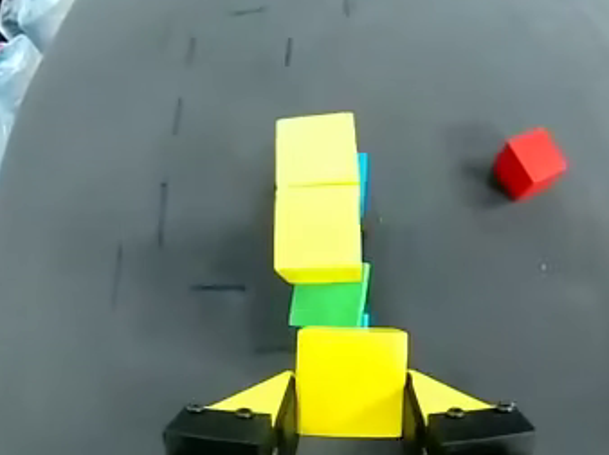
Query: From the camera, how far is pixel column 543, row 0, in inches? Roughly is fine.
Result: 10 in
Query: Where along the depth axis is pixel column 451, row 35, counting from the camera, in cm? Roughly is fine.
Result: 26 cm
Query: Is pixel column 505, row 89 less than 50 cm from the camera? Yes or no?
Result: yes
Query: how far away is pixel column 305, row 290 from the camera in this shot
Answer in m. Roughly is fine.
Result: 0.16 m
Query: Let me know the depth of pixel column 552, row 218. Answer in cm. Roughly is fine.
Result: 21 cm
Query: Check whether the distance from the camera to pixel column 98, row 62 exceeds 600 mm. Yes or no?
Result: no
